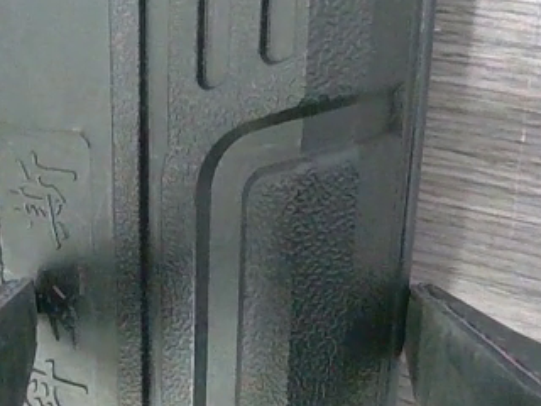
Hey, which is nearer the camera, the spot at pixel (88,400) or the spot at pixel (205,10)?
spot at pixel (205,10)

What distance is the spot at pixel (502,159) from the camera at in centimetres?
16.2

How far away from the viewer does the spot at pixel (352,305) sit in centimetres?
11.6

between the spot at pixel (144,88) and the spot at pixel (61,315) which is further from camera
spot at pixel (61,315)

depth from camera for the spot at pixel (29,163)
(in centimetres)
13.4

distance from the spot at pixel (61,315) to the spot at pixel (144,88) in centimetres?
5.4

